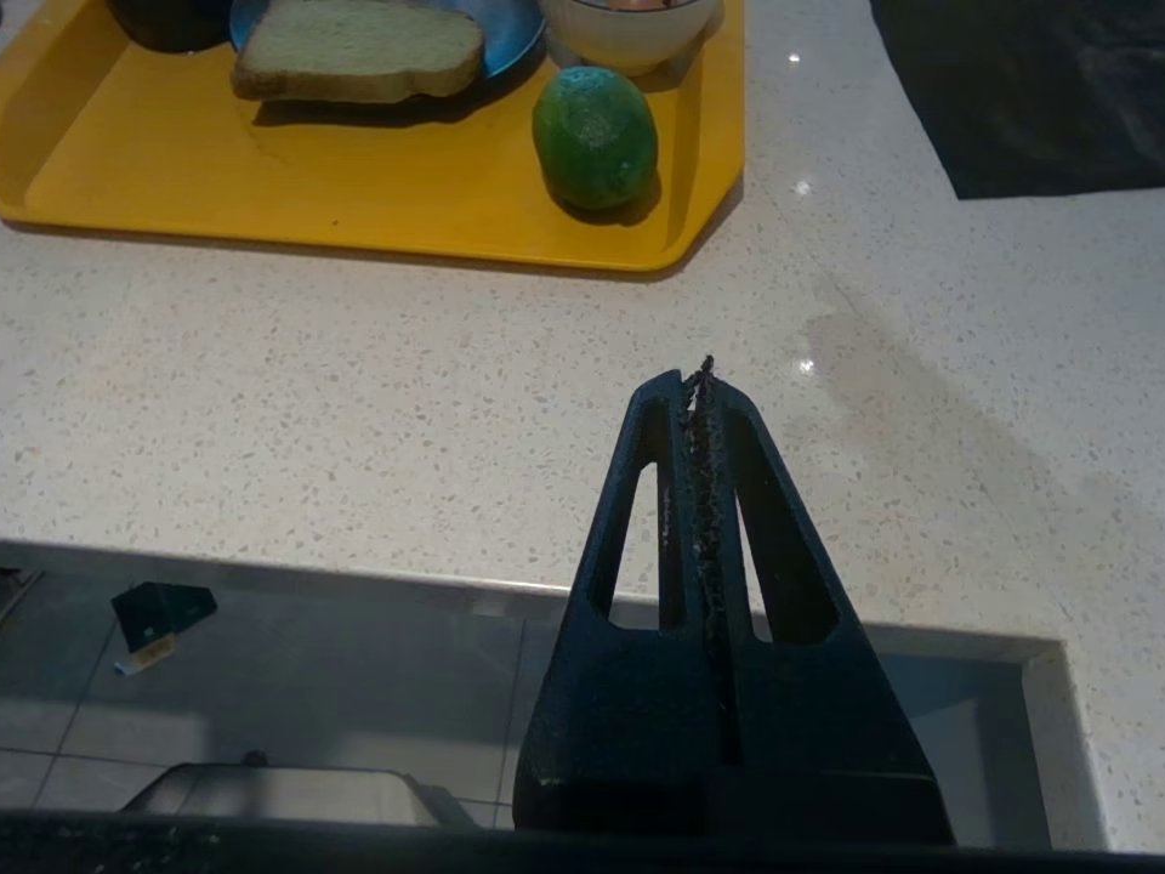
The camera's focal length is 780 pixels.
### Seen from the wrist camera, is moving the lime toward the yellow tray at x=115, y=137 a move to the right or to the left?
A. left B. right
A

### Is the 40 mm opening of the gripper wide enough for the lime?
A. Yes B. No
B

